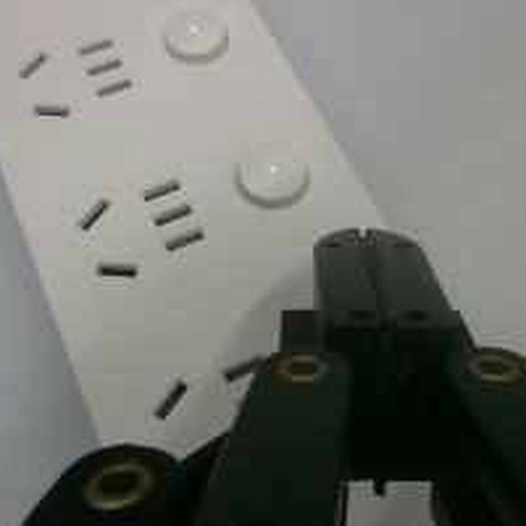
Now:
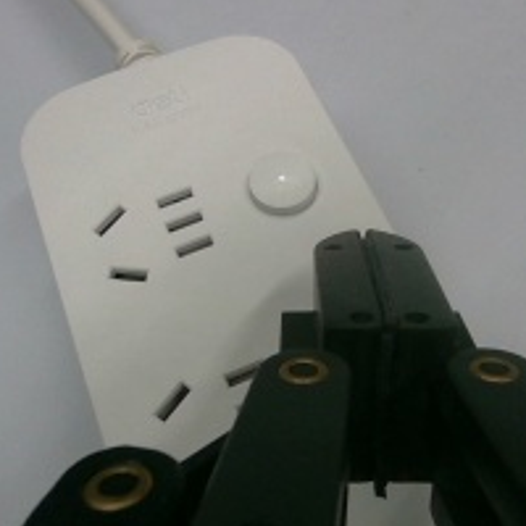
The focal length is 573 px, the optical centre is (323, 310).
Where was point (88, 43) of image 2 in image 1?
out of view
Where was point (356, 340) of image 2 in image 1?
on the gripper
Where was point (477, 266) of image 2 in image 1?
[318, 33]
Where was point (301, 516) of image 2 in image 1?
on the gripper
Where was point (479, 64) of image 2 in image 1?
out of view
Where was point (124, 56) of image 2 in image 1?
out of view
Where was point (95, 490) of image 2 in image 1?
on the gripper
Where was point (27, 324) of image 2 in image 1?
out of view
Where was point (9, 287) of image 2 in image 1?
out of view
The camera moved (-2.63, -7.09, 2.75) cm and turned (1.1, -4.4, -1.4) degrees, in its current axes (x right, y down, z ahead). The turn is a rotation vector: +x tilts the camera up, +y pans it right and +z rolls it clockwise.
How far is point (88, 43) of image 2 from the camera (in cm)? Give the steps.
Match in image 1: out of view, so can't triangulate
Depth by eye ≈ 18.2 cm
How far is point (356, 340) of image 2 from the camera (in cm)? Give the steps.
Match in image 1: it moves with the camera, so can't triangulate
Depth by eye ≈ 8.2 cm
